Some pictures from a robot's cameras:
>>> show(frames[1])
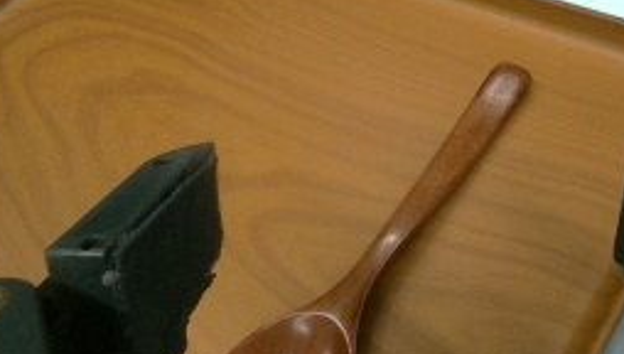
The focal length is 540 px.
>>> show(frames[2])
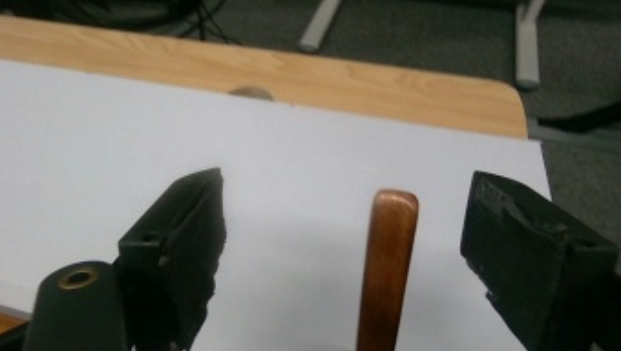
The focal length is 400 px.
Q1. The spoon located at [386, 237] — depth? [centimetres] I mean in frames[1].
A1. Approx. 18 cm.

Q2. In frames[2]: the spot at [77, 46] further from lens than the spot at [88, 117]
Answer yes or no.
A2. Yes.

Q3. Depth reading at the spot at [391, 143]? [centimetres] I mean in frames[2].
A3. Approx. 31 cm.

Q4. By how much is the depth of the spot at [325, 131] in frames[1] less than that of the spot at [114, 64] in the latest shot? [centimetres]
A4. 20 cm.

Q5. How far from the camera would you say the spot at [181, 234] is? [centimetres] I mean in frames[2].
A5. Approx. 7 cm.

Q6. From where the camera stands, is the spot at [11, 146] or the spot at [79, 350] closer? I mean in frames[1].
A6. The spot at [79, 350].

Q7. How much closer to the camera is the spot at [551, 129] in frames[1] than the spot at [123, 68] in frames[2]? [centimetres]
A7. 23 cm.

